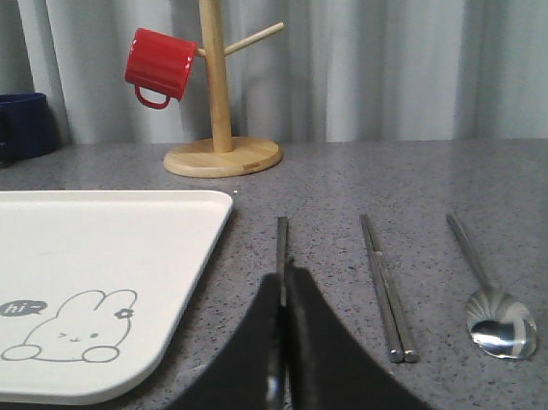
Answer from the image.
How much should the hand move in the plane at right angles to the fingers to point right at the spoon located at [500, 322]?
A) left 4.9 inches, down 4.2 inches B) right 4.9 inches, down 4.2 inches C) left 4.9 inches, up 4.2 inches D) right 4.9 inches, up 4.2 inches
B
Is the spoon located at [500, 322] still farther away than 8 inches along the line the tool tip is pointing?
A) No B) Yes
A
